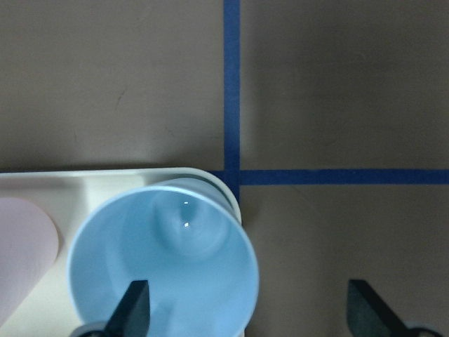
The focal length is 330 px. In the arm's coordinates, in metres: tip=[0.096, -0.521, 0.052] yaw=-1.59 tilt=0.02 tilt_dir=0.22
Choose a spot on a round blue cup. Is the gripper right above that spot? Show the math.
Round blue cup: at (173, 234)
Going straight down, the gripper lands at: (251, 286)
Error right in the picture ~ -0.047 m
Error up in the picture ~ 0.011 m
Picture right, in the arm's axes = (cos(yaw), sin(yaw)) = (cos(-1.59), sin(-1.59)) = (-0.019, -1.000)
Picture up, in the arm's axes = (-sin(yaw), cos(yaw)) = (1.000, -0.019)
Move = error right * picture right + error up * picture up = -0.047 * (-0.019, -1.000) + 0.011 * (1.000, -0.019) = (0.012, 0.047) m
New position = tip + move = (0.096, -0.521) + (0.012, 0.047) = (0.108, -0.474) m
Length of the move = sqrt(0.012**2 + 0.047**2) = 0.049 m
Lined up (within 0.02 m)? 0.049 >= 0.02, so no
